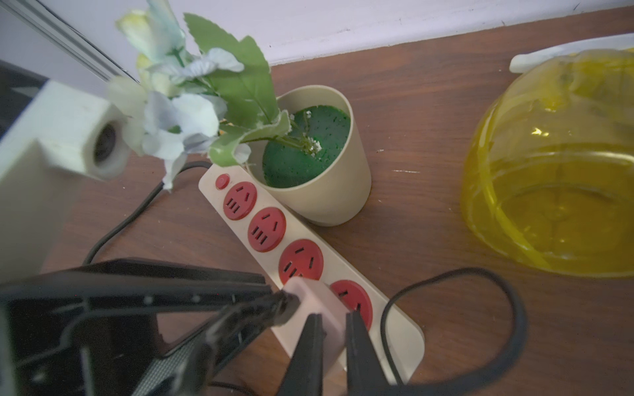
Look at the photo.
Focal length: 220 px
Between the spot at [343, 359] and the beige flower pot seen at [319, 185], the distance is 90 millimetres.
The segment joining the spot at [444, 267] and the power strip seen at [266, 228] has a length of 144 millimetres.
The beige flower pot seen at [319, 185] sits 147 millimetres from the camera.
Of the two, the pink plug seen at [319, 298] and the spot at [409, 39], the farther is the spot at [409, 39].
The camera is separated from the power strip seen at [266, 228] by 197 millimetres.
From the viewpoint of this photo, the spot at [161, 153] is 111 millimetres away.
